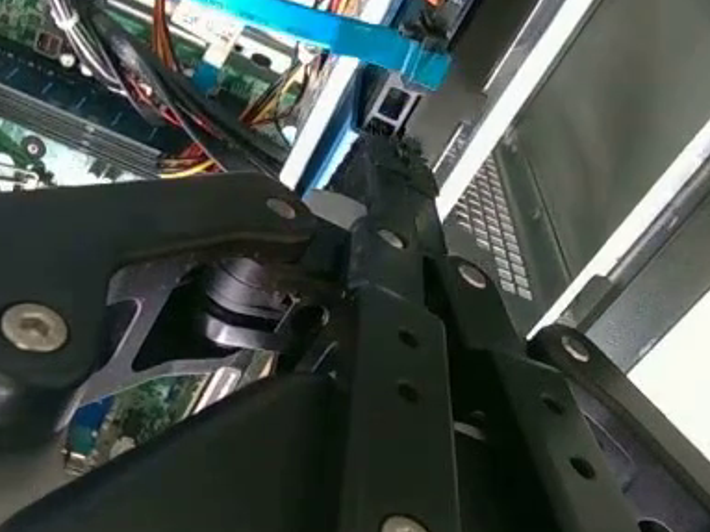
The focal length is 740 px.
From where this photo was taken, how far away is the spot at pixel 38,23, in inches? Roughly 12.0 inches
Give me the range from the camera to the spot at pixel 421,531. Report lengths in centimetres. Roughly 6.7 centimetres
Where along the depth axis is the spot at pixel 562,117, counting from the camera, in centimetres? Roughly 29.6 centimetres
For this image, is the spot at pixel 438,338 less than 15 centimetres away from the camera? Yes
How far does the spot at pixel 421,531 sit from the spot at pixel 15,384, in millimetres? Roughly 39 millimetres
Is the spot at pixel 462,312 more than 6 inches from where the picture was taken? No
